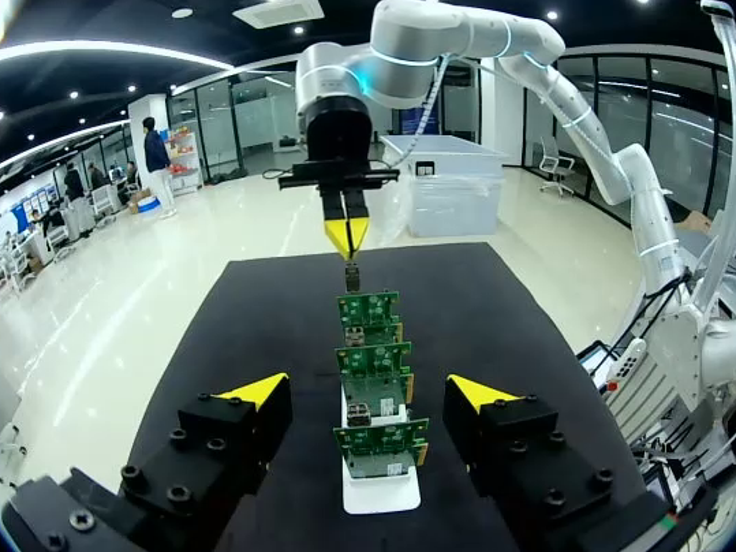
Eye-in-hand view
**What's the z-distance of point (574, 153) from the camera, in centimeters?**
It's roughly 374.4 centimeters from the lens.

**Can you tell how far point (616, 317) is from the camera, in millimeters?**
That's 1451 millimeters.

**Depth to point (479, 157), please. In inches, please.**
Approximately 84.7 inches.

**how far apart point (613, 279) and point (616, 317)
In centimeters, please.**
My estimate is 59.8 centimeters.

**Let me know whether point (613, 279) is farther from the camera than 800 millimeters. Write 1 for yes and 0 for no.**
1

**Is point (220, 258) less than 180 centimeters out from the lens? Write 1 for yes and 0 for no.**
0

